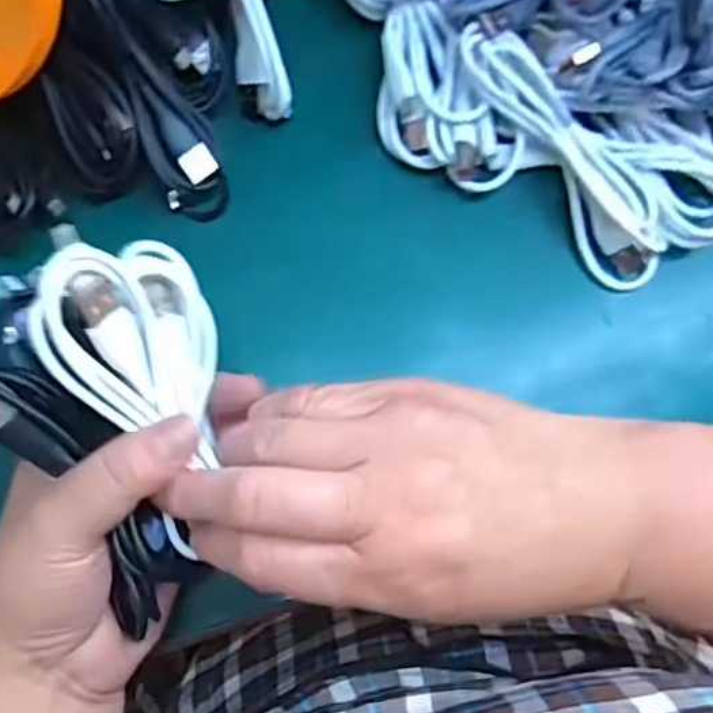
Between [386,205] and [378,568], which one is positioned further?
[386,205]

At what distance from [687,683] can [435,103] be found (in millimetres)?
248

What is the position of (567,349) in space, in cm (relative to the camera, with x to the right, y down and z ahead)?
(9.0, 0.0, 37.0)

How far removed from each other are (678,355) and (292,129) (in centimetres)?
19.8

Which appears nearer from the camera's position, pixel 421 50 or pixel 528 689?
pixel 528 689

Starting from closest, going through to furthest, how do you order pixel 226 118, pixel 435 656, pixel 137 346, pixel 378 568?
pixel 378 568 < pixel 137 346 < pixel 435 656 < pixel 226 118

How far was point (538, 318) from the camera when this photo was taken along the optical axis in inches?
14.69

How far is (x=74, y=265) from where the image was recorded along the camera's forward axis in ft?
0.783

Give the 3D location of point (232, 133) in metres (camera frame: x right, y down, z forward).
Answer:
(-0.058, -0.098, 0.375)

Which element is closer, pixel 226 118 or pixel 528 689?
pixel 528 689

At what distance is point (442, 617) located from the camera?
9.40 inches

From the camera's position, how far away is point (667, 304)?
38.1 centimetres

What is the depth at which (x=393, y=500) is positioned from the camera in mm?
227

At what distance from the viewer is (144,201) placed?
0.363 m

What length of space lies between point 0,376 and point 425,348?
19.2 cm

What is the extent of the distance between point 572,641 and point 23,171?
0.318 m

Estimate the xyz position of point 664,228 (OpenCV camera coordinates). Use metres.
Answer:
(0.128, -0.050, 0.370)

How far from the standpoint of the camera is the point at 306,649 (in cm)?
36.3

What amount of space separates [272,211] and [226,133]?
0.039m

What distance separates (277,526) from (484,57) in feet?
0.748

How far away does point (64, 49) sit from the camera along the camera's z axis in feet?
1.130

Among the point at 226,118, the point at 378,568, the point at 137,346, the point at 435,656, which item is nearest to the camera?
the point at 378,568

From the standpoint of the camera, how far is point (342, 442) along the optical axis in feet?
0.779
